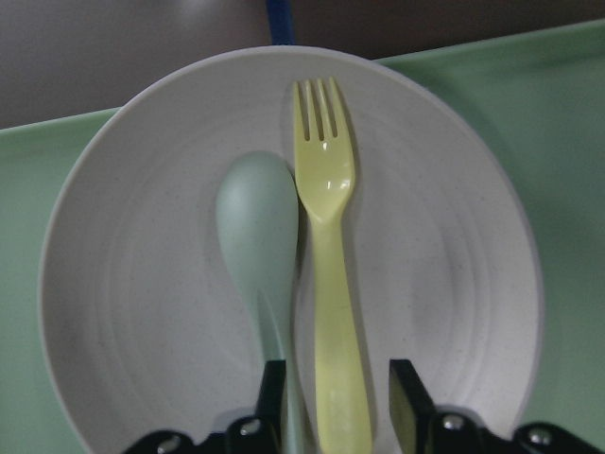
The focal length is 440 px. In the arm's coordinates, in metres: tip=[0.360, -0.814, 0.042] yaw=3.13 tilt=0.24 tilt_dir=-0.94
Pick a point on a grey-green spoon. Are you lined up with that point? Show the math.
Grey-green spoon: pixel (257, 200)
Going straight down, the gripper lands at: (341, 372)
Offset right in the picture ≈ -0.032 m
Offset up in the picture ≈ 0.071 m
Picture right, in the arm's axes = (cos(yaw), sin(yaw)) = (cos(3.13), sin(3.13)) = (-1.000, 0.012)
Picture up, in the arm's axes = (-sin(yaw), cos(yaw)) = (-0.012, -1.000)
Move = offset right × picture right + offset up × picture up = -0.032 × (-1.000, 0.012) + 0.071 × (-0.012, -1.000) = (0.031, -0.071) m
New position = tip + move = (0.360, -0.814) + (0.031, -0.071) = (0.391, -0.885) m
Length of the move = √(0.031² + (-0.071)²) = 0.077 m
Lined up (within 0.02 m)? 0.077 ≥ 0.02, so no
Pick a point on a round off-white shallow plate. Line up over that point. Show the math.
Round off-white shallow plate: pixel (152, 347)
Going straight down, the gripper lands at: (341, 372)
Offset right in the picture ≈ -0.087 m
Offset up in the picture ≈ 0.008 m
Picture right, in the arm's axes = (cos(yaw), sin(yaw)) = (cos(3.13), sin(3.13)) = (-1.000, 0.012)
Picture up, in the arm's axes = (-sin(yaw), cos(yaw)) = (-0.012, -1.000)
Move = offset right × picture right + offset up × picture up = -0.087 × (-1.000, 0.012) + 0.008 × (-0.012, -1.000) = (0.087, -0.009) m
New position = tip + move = (0.360, -0.814) + (0.087, -0.009) = (0.447, -0.823) m
Length of the move = √(0.087² + (-0.009)²) = 0.087 m
Already lined up (within 0.02 m)? 0.087 ≥ 0.02, so no
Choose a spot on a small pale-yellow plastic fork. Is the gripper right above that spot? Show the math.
Small pale-yellow plastic fork: pixel (324, 165)
Going straight down, the gripper lands at: (341, 372)
Offset right in the picture ≈ -0.004 m
Offset up in the picture ≈ 0.086 m
Picture right, in the arm's axes = (cos(yaw), sin(yaw)) = (cos(3.13), sin(3.13)) = (-1.000, 0.012)
Picture up, in the arm's axes = (-sin(yaw), cos(yaw)) = (-0.012, -1.000)
Move = offset right × picture right + offset up × picture up = -0.004 × (-1.000, 0.012) + 0.086 × (-0.012, -1.000) = (0.003, -0.086) m
New position = tip + move = (0.360, -0.814) + (0.003, -0.086) = (0.363, -0.900) m
Length of the move = √(0.003² + (-0.086)²) = 0.086 m
Lined up (within 0.02 m)? 0.086 ≥ 0.02, so no
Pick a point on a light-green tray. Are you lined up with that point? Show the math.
Light-green tray: pixel (530, 90)
Going straight down, the gripper lands at: (341, 372)
Offset right in the picture ≈ 0.082 m
Offset up in the picture ≈ 0.116 m
Picture right, in the arm's axes = (cos(yaw), sin(yaw)) = (cos(3.13), sin(3.13)) = (-1.000, 0.012)
Picture up, in the arm's axes = (-sin(yaw), cos(yaw)) = (-0.012, -1.000)
Move = offset right × picture right + offset up × picture up = 0.082 × (-1.000, 0.012) + 0.116 × (-0.012, -1.000) = (-0.083, -0.115) m
New position = tip + move = (0.360, -0.814) + (-0.083, -0.115) = (0.277, -0.929) m
Length of the move = √((-0.083)² + (-0.115)²) = 0.142 m
Lined up (within 0.02 m)? 0.142 ≥ 0.02, so no
